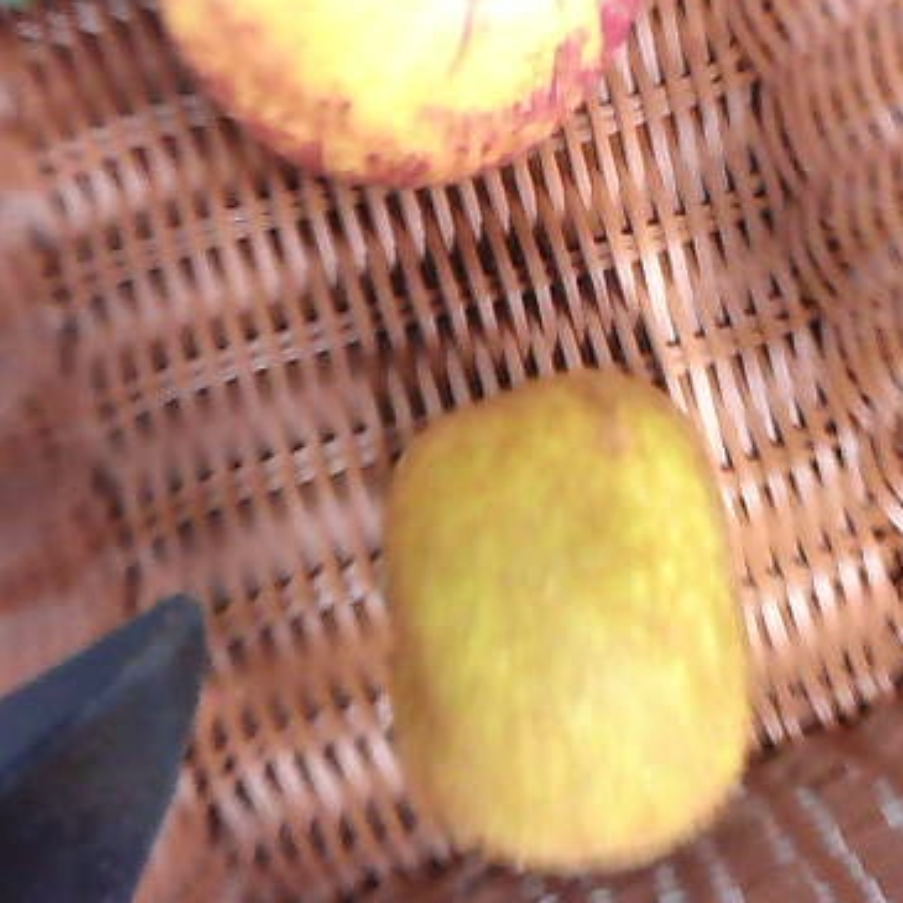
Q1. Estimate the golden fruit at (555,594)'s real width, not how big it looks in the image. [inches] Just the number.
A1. 2

